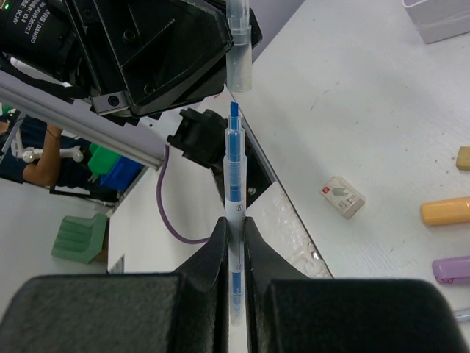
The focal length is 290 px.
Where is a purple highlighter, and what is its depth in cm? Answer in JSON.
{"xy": [449, 268], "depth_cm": 26.1}
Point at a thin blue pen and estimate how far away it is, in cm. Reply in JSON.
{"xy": [233, 158], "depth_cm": 12.2}
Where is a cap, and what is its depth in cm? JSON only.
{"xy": [239, 55], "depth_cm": 10.6}
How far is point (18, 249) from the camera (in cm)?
222.3
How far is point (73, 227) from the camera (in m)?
2.48
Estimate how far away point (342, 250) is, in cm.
35.7
